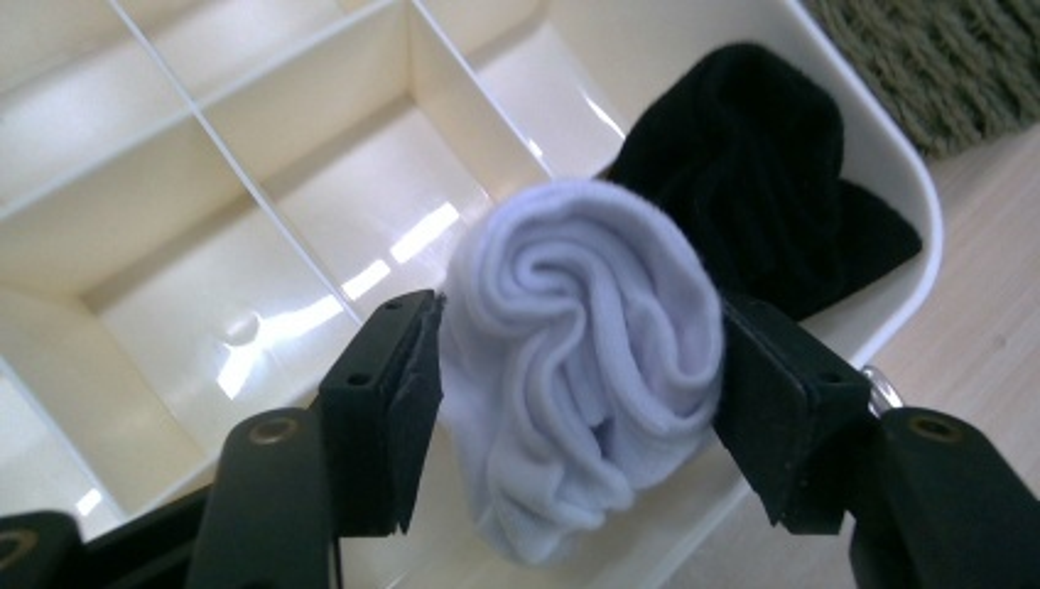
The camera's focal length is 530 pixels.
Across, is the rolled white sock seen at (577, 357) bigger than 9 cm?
no
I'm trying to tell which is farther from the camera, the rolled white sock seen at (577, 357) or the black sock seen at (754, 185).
black sock
